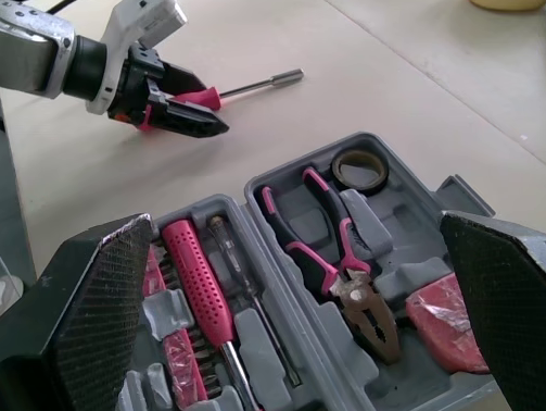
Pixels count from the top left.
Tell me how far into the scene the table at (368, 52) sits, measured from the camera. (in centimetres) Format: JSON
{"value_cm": 44.1}
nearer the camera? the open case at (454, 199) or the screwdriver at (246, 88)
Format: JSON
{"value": "open case"}
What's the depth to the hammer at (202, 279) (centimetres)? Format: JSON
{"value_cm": 29.3}
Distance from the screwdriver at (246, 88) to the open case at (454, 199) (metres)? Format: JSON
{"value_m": 0.227}
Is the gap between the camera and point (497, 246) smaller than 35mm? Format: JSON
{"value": false}
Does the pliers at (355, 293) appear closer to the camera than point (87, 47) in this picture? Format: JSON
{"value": true}
